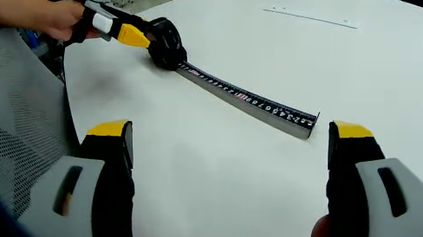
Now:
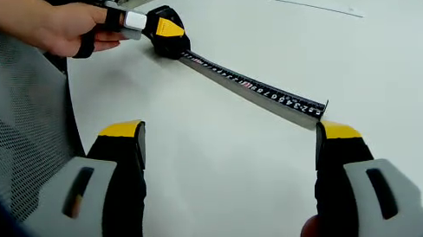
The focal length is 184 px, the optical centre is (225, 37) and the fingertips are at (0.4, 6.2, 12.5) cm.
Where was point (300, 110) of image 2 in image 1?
[293, 121]
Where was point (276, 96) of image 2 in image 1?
[270, 108]
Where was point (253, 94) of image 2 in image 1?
[248, 106]
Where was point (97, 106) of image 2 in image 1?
[96, 114]
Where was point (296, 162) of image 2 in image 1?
[293, 173]
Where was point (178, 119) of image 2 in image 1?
[176, 129]
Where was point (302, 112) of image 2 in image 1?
[294, 123]
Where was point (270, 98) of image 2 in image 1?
[265, 109]
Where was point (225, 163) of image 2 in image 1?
[222, 172]
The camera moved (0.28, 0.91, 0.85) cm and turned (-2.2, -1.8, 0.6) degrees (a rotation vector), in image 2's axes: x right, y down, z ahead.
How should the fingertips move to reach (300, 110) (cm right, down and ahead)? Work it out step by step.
Same point in image 1: (293, 121)
Lens distortion: too large to triangulate
Depth: about 17.7 cm
Right of the camera: about 8.1 cm
Down from the camera: about 7.9 cm
Offset = (right, down, depth) - fingertips = (8.1, 7.9, 17.7) - (0.4, 6.2, 12.5) = (7.7, 1.7, 5.2) cm
Between the fingers? no
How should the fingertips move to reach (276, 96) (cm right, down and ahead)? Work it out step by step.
Same point in image 1: (270, 108)
Lens distortion: small
With the camera's turn undone = (270, 108) rotated by (2.2, 1.8, -0.6) degrees = (276, 100)
Disparity in y = 100 - 96 = 4 px, too small to triangulate
Depth: about 20.2 cm
Right of the camera: about 6.0 cm
Down from the camera: about 6.9 cm
Offset = (right, down, depth) - fingertips = (6.0, 6.9, 20.2) - (0.4, 6.2, 12.5) = (5.6, 0.7, 7.7) cm
Between the fingers? no
